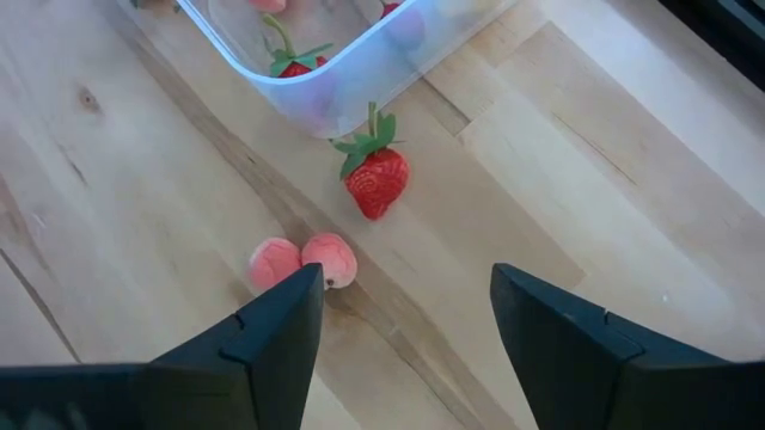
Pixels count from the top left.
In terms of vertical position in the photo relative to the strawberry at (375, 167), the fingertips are further down.
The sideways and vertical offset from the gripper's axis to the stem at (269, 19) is 3 inches to the left and 3 inches up.
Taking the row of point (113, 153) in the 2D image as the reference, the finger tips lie below it.
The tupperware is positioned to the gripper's left.
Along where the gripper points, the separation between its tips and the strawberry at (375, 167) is 3 inches.
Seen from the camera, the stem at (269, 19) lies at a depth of 8 inches.
